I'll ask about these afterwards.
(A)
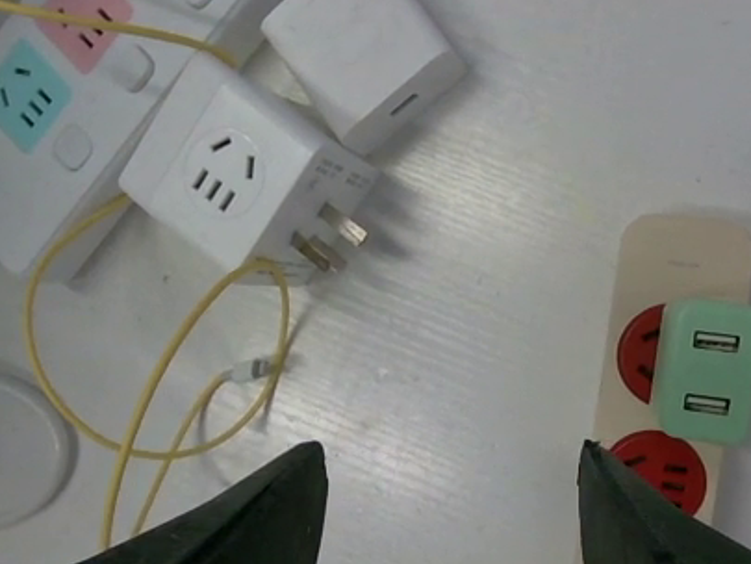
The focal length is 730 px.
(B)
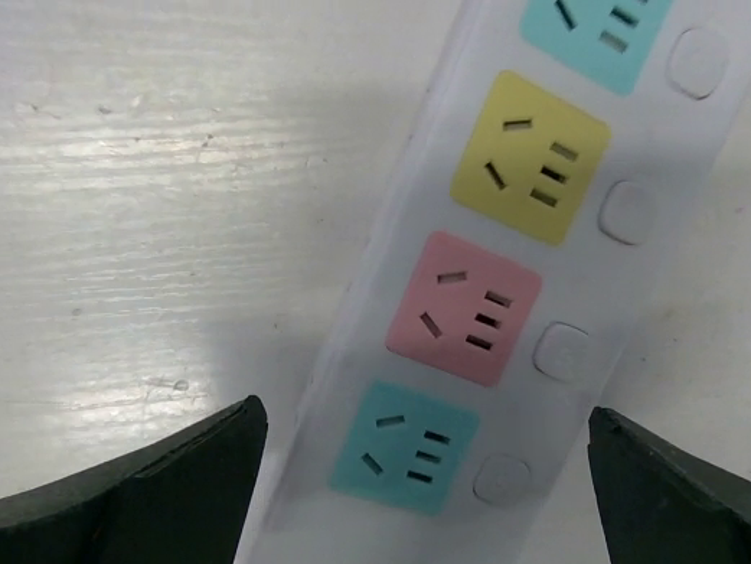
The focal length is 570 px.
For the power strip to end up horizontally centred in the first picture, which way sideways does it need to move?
Left

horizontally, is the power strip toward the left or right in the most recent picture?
Right

